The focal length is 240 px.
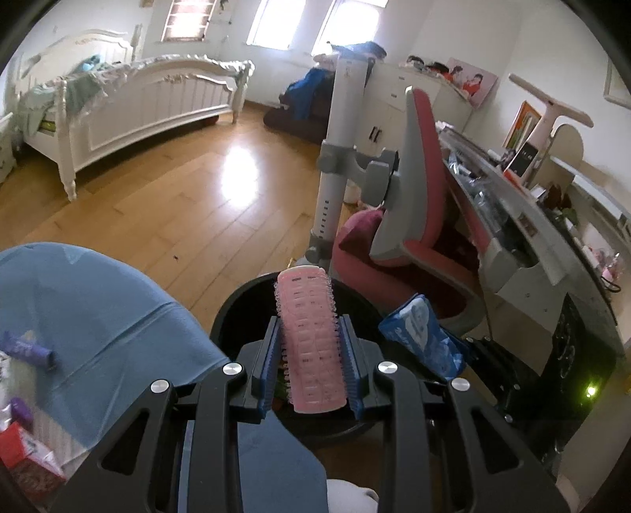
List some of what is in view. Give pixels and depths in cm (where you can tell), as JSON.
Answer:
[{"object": "black round bin", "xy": [233, 312], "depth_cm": 33.7}, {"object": "white bed", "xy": [138, 107], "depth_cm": 102.2}, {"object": "blue cloth", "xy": [91, 316]}, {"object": "cluttered desk", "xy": [532, 221]}, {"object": "pink desk chair", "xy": [418, 221], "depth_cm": 41.0}, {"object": "purple tube", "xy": [32, 351]}]

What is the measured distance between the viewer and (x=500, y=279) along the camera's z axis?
25.3 cm

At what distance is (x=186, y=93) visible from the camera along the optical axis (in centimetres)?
136.2

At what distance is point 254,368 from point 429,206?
1.322 feet

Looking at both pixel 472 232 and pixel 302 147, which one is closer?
pixel 472 232

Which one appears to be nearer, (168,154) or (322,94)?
(168,154)

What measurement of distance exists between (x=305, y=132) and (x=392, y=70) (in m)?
1.12

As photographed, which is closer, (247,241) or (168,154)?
(247,241)

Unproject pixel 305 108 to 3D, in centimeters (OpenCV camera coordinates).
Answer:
(-5.2, -155.5, 209.9)

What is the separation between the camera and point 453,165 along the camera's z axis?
22.34 inches

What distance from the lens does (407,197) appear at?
1.390ft

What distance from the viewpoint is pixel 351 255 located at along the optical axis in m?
0.58

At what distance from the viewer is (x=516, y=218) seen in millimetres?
251

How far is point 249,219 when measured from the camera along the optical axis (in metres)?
1.19

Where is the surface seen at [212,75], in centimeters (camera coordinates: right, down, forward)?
(-83.1, -158.3, 146.8)

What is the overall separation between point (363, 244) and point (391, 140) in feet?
5.91

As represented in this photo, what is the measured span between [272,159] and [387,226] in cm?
153.2

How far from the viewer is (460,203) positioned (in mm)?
422
